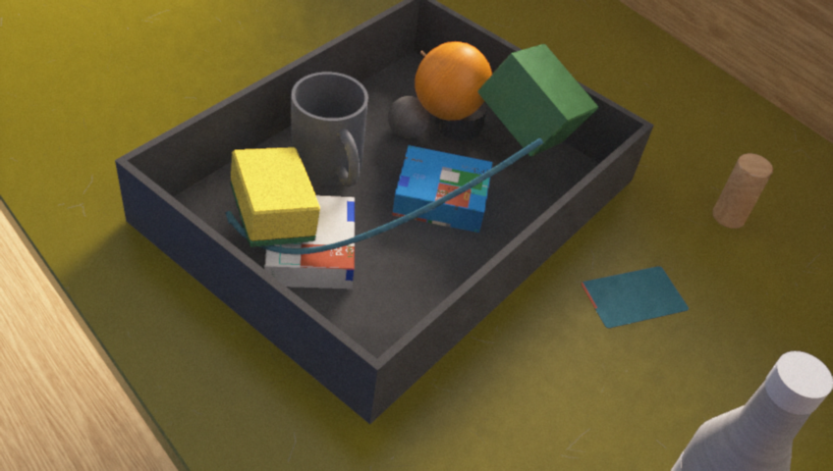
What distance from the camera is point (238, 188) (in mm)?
780

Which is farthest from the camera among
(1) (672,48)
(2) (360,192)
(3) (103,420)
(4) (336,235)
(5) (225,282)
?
(3) (103,420)

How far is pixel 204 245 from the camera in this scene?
731 millimetres

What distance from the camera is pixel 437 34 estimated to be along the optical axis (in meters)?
0.995

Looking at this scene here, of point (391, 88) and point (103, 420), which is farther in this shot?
point (103, 420)

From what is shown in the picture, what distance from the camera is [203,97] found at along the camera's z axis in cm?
94.3

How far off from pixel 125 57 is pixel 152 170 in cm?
23.8

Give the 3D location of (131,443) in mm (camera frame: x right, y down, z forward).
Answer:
(-473, 344, 1495)

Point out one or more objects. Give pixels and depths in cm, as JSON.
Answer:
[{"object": "block", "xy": [536, 98], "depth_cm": 83.4}, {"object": "sponge", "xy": [274, 196], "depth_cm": 75.2}]

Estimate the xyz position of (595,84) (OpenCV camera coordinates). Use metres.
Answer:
(0.206, -0.173, 1.034)

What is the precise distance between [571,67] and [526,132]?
0.236m

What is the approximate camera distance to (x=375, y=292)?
78.8cm

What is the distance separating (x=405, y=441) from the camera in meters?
0.696

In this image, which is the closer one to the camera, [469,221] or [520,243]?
[520,243]

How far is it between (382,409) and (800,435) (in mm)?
344

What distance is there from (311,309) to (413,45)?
44.9 centimetres

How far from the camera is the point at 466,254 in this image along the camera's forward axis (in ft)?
2.723

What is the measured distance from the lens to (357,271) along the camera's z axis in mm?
802
